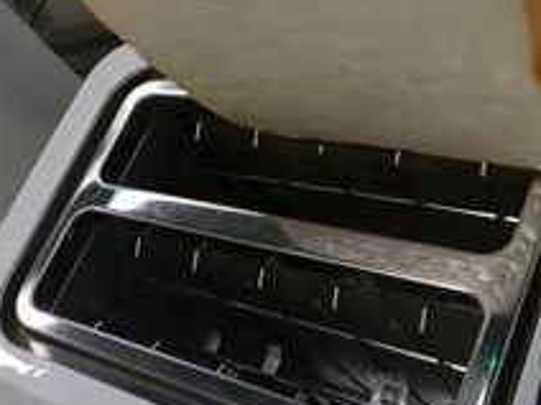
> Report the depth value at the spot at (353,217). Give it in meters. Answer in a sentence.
The spot at (353,217) is at a depth of 0.255 meters.
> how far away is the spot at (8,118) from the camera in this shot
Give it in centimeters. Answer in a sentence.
Seen from the camera, the spot at (8,118) lies at a depth of 112.5 centimeters.
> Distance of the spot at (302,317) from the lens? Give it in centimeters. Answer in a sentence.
The z-distance from the camera to the spot at (302,317) is 23.6 centimeters.
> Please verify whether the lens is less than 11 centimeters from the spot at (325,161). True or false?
False.
